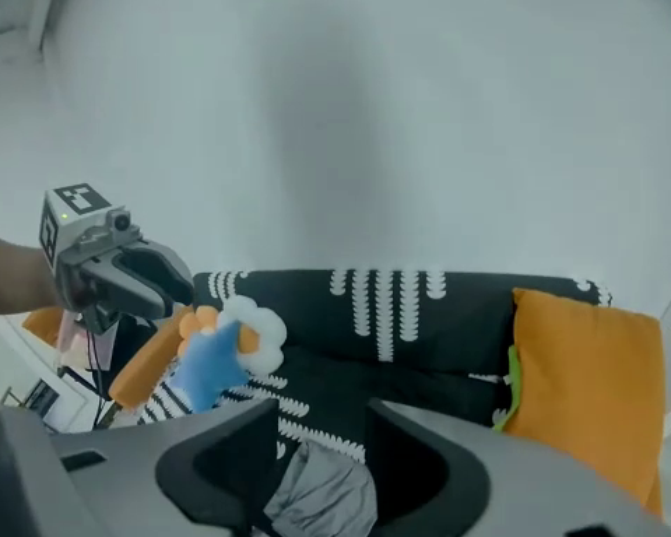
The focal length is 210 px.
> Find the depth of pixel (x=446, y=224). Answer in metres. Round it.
0.46
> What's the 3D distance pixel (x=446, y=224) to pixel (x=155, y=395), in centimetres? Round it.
120
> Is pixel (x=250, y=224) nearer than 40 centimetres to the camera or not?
No
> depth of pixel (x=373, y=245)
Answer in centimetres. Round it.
56
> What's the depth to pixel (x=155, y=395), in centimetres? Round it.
62
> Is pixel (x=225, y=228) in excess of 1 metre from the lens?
No
